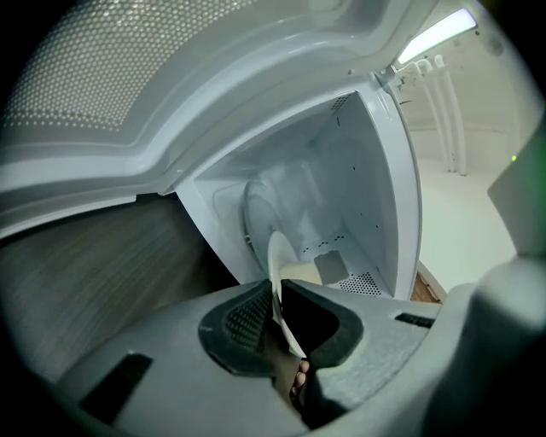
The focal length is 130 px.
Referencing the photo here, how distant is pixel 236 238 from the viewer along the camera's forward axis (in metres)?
0.16

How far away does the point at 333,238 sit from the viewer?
0.38 meters

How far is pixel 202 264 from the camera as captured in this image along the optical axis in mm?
147

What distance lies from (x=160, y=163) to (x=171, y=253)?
0.09 meters

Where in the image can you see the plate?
(278, 255)

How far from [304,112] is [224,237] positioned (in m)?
0.15

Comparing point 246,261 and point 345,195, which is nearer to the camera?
point 246,261

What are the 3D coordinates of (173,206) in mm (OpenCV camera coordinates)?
(-125, -13, 137)

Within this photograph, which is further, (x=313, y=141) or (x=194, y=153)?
(x=313, y=141)

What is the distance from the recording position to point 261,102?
0.220ft

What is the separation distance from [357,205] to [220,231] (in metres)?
0.26

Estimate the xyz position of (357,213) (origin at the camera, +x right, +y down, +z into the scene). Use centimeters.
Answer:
(19.3, -0.6, 26.8)

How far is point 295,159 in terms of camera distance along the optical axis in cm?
34.3

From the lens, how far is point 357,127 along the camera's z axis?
0.10 meters

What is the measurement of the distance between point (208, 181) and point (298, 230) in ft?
1.10

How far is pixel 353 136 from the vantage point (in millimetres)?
122

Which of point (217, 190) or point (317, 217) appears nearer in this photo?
point (217, 190)

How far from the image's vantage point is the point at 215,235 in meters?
0.14
